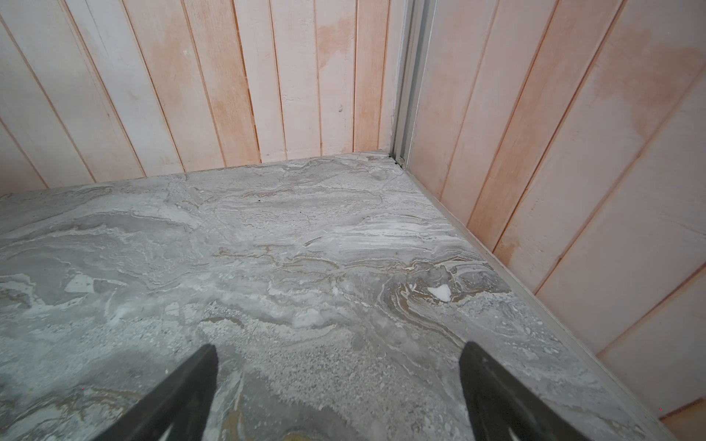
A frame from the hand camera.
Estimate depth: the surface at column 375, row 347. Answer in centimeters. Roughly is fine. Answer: 20 centimeters
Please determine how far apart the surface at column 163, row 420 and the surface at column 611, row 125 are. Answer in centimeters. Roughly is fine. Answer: 32 centimeters
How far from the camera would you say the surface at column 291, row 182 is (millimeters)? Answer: 400 millimeters
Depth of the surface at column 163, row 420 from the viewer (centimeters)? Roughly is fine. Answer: 6 centimeters
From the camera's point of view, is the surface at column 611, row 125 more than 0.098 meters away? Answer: Yes
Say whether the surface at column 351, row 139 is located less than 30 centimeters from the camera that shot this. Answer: No
